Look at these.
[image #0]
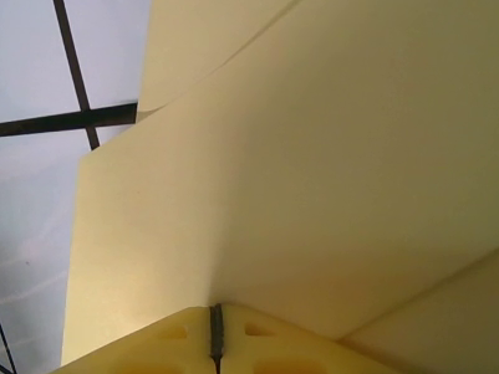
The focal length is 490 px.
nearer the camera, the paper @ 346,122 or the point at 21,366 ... the paper @ 346,122
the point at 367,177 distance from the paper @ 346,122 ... 0.008 m
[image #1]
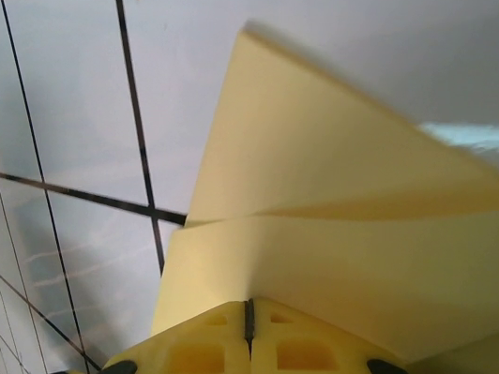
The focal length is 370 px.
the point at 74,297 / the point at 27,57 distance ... 0.122 m
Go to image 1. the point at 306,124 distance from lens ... 0.072 m
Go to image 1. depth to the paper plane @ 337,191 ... 0.071 m
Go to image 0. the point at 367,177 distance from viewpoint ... 0.067 m
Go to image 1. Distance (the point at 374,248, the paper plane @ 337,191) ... 0.013 m
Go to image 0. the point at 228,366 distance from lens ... 0.069 m
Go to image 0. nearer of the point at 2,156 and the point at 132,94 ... the point at 132,94
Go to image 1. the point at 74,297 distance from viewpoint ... 0.196 m
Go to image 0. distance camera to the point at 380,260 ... 0.070 m
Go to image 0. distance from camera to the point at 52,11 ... 0.099 m
